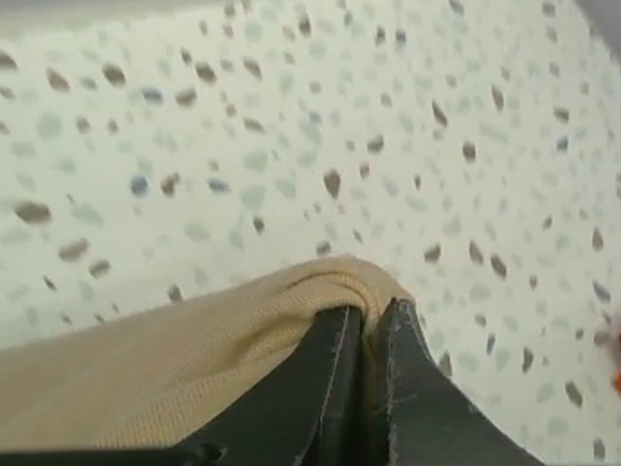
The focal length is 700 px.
Q1. Which would the camera see as farther away: the point at 398,33 or the point at 447,346?
A1. The point at 398,33 is deeper.

Q2. Estimate the real-world distance between the point at 330,180 and the point at 398,33. Round it.
A2. I get 0.19 m.

Q3. I'd like the distance from the camera to the point at 506,315. Round it.
A3. The camera is 0.56 m from the point at 506,315.

Q4. At what distance from the camera does the point at 105,220 appear? Round it.
A4. 0.51 m from the camera.

Q5. At what distance from the camera does the point at 330,180 appear? Round it.
A5. Roughly 0.57 m from the viewpoint.

